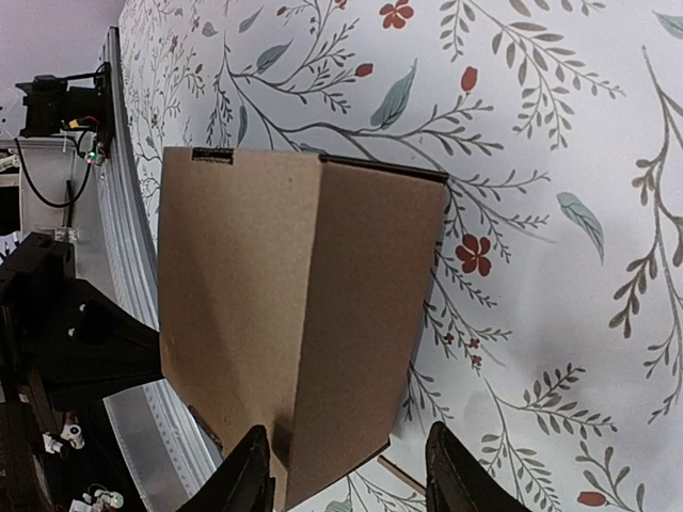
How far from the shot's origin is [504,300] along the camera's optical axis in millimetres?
113

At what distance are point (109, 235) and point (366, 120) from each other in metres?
0.439

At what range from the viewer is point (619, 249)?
8.7 centimetres

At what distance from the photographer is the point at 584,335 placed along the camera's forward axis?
0.312ft

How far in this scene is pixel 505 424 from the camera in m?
0.112

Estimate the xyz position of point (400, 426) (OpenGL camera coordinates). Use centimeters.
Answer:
(2.5, -7.4, -14.3)

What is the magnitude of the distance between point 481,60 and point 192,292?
0.132 m

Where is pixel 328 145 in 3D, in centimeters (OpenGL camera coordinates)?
(-0.7, 4.9, -16.0)

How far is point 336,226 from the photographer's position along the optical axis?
8.0 cm

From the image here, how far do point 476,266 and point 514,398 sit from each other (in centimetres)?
4.9

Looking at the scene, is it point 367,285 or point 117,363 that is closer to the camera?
point 367,285

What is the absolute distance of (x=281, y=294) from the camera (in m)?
0.084

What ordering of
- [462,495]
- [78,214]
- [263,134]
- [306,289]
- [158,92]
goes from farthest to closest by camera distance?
[78,214]
[158,92]
[263,134]
[306,289]
[462,495]

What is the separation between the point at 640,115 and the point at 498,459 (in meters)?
0.127

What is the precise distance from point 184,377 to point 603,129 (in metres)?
0.180

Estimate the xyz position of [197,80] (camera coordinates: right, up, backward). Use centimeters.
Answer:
(-11.2, 13.3, -24.4)

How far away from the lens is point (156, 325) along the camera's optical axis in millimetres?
321

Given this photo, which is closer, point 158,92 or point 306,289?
point 306,289

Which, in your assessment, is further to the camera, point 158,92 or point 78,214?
point 78,214

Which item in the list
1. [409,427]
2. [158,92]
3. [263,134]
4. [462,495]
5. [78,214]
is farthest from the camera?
[78,214]

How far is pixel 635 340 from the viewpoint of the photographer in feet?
0.274

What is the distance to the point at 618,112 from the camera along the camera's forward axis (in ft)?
0.271

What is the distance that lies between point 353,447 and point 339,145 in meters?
0.123
